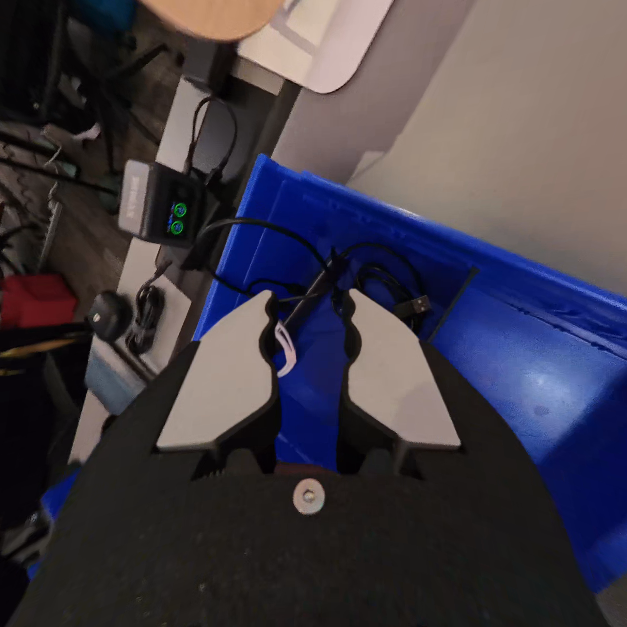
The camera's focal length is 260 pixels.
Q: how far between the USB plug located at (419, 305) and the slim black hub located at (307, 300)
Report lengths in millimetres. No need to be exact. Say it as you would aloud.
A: Ninety-eight millimetres.
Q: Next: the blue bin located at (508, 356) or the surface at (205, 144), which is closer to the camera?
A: The blue bin located at (508, 356).
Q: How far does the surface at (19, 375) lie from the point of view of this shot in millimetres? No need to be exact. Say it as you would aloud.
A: Seven hundred fifty-six millimetres.
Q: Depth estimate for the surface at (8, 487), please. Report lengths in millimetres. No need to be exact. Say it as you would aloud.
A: Six hundred twenty-seven millimetres.
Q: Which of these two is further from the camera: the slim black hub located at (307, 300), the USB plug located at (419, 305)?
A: The slim black hub.
